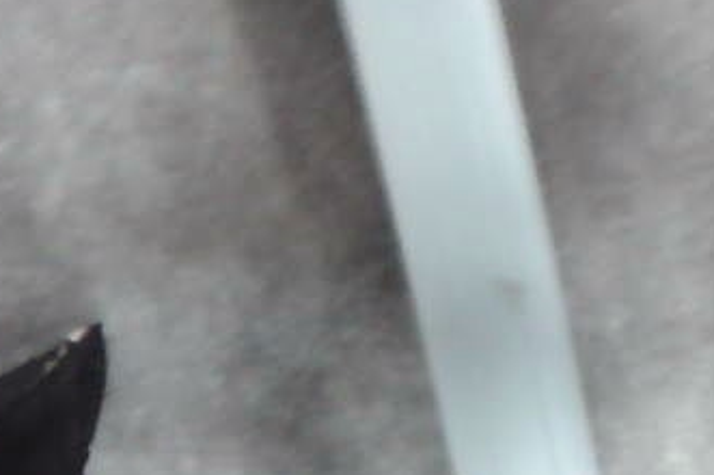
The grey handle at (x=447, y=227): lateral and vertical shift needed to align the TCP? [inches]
About 0.1 inches to the right and 0.8 inches up.
